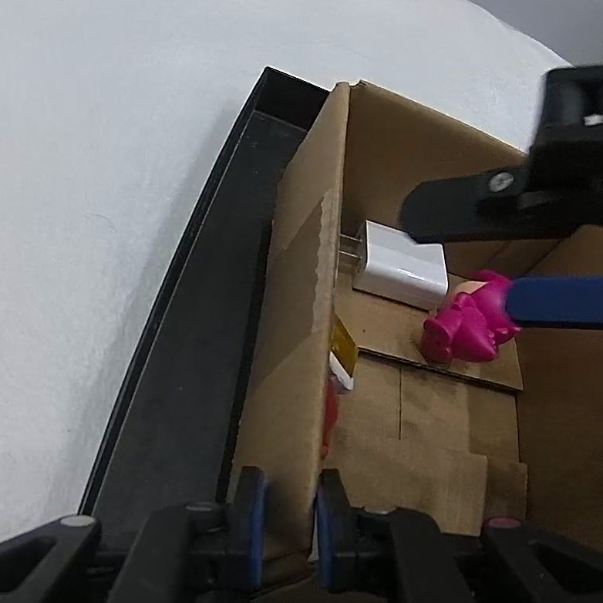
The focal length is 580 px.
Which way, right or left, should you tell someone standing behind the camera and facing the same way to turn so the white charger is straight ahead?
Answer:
right
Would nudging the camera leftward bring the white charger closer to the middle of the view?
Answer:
no
